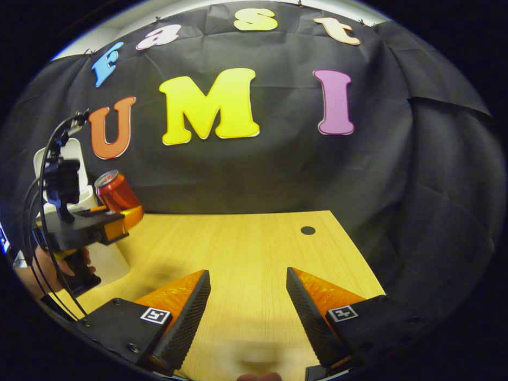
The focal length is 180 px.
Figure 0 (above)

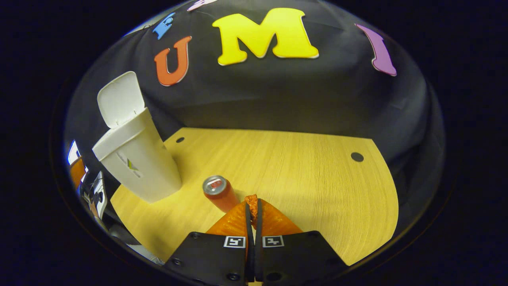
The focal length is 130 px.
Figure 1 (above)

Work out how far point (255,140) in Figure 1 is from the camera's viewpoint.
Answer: about 524 millimetres
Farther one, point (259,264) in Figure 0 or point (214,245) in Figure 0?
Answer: point (214,245) in Figure 0
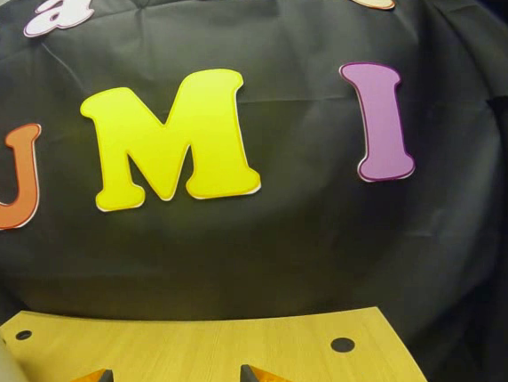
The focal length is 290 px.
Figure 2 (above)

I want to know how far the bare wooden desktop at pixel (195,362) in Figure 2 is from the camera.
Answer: about 469 millimetres
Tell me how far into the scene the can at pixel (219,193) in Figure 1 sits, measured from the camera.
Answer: about 214 millimetres
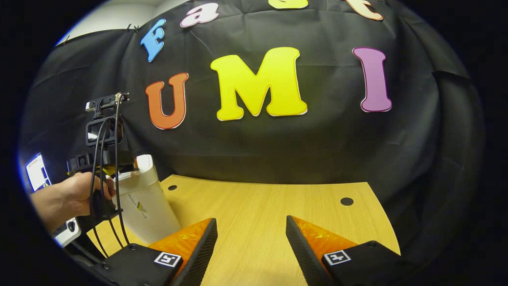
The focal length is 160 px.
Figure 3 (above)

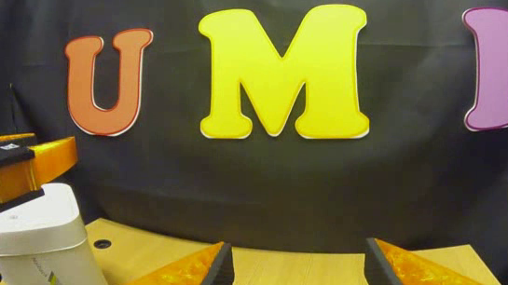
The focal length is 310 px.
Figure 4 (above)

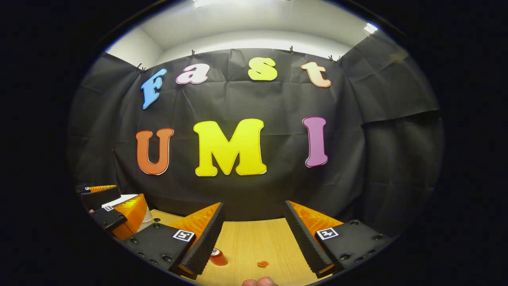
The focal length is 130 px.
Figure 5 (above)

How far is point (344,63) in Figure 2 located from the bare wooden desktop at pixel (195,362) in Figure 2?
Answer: about 818 millimetres
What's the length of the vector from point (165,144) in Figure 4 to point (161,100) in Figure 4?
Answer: about 113 millimetres
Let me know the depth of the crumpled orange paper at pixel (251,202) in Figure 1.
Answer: about 129 millimetres
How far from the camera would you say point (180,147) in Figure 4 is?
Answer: about 664 millimetres
